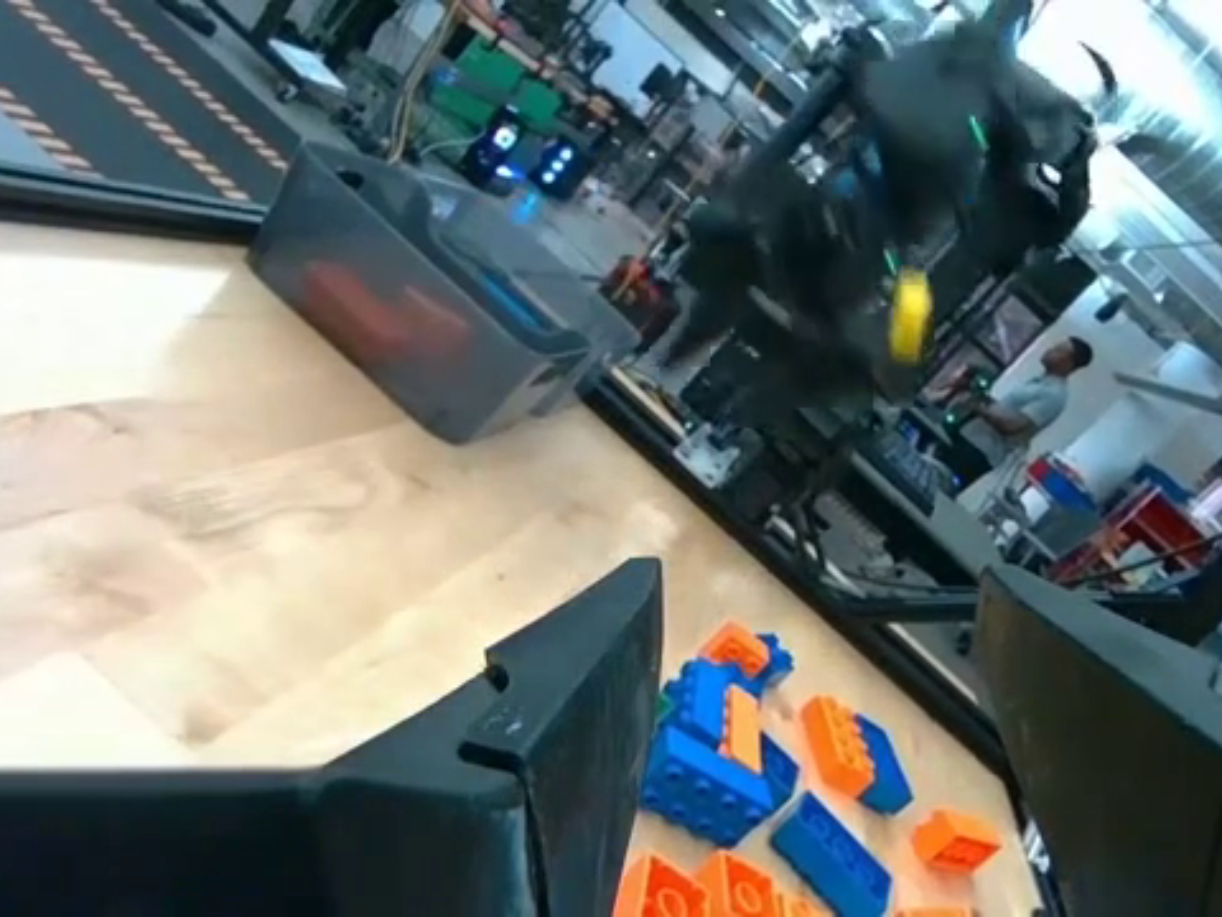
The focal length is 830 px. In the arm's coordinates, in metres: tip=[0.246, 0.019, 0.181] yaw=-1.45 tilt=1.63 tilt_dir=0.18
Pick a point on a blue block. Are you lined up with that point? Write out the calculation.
Blue block: pixel (706, 790)
Where the gripper would land if lowered vertically: below the picture
Offset right in the picture ≈ 0.109 m
Offset up in the picture ≈ 0.227 m
Picture right, in the arm's axes = (cos(yaw), sin(yaw)) = (cos(-1.45), sin(-1.45)) = (0.121, -0.993)
Picture up, in the arm's axes = (-sin(yaw), cos(yaw)) = (0.993, 0.121)
Move = offset right × picture right + offset up × picture up = 0.109 × (0.121, -0.993) + 0.227 × (0.993, 0.121) = (0.239, -0.081) m
Goal = tip + move = (0.246, 0.019) + (0.239, -0.081) = (0.485, -0.062) m
Length of the move = √(0.239² + (-0.081)²) = 0.252 m
Lined up (within 0.02 m)? 0.252 ≥ 0.02, so no
